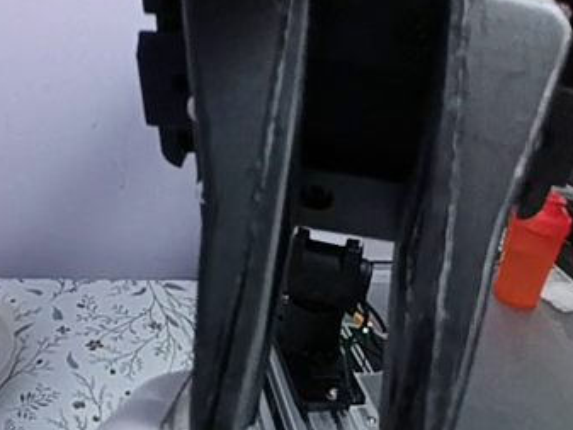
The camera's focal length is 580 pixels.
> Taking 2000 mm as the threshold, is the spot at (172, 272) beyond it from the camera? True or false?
False.
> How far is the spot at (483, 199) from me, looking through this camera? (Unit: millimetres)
That's 74 mm.
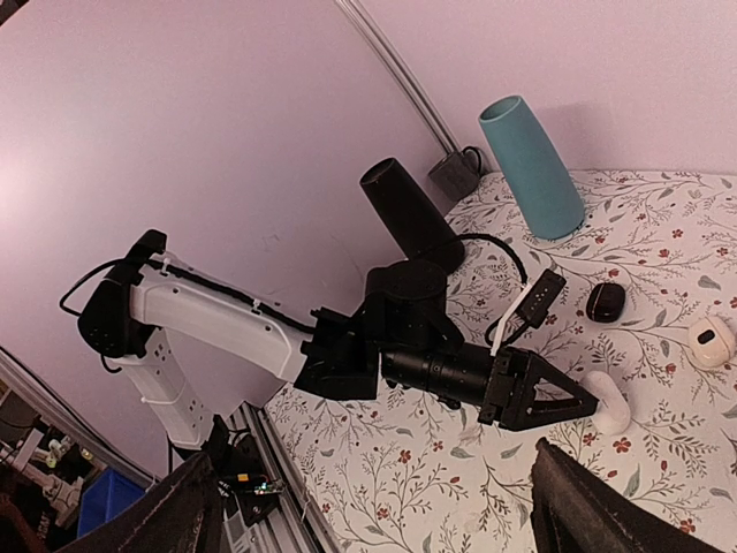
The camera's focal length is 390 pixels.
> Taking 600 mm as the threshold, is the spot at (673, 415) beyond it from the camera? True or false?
False.
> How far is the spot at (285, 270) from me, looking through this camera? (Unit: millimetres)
That's 776 mm.
